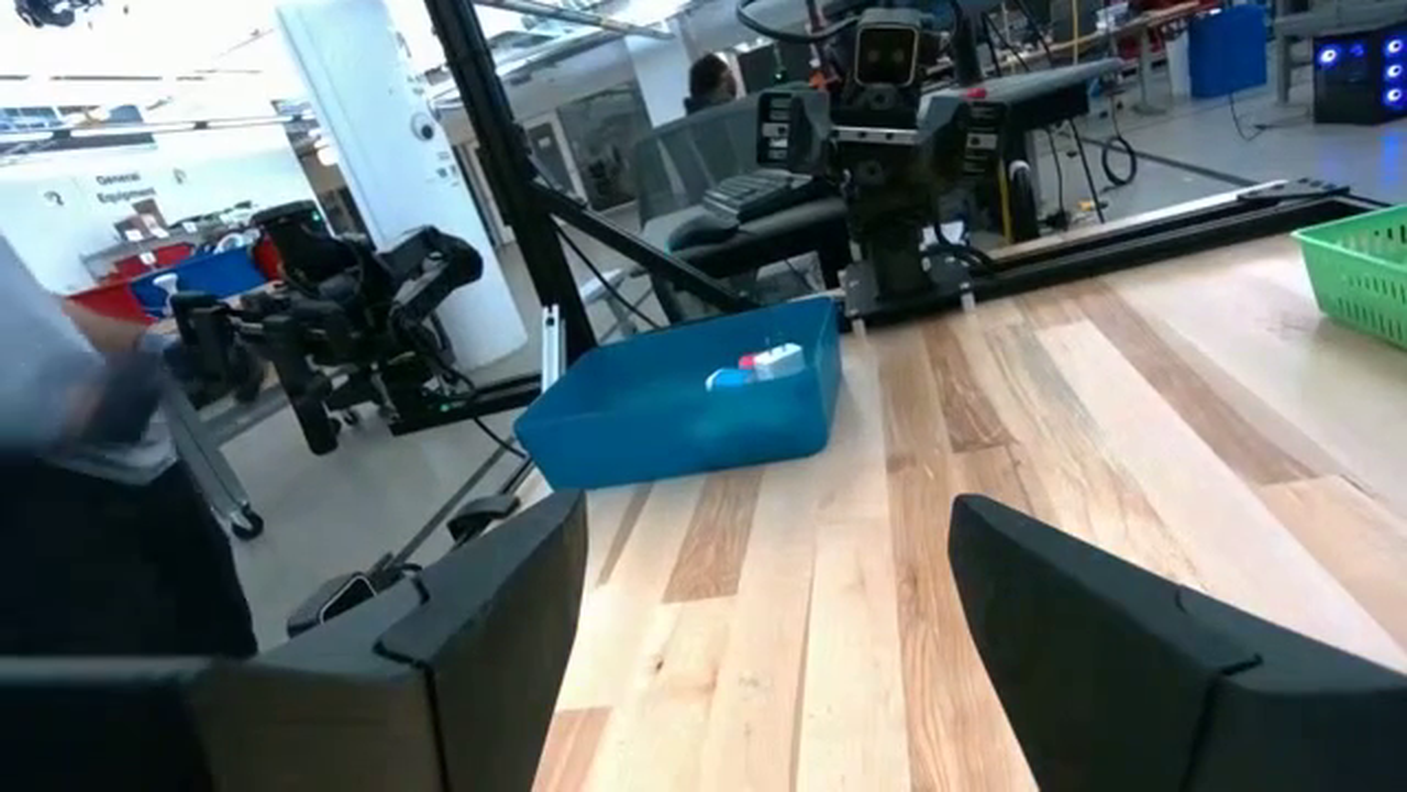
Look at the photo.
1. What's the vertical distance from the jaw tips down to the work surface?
The drop is 18.8 centimetres.
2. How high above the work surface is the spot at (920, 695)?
Its height is 0.0 centimetres.
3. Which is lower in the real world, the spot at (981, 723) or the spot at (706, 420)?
The spot at (981, 723) is lower.
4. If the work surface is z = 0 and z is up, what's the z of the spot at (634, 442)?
It's 3.4 centimetres up.
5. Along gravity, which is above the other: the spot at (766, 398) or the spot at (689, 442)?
The spot at (766, 398) is higher.
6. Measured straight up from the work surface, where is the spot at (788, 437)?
Its height is 1.8 centimetres.
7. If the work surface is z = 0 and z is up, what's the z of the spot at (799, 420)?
It's 2.9 centimetres up.
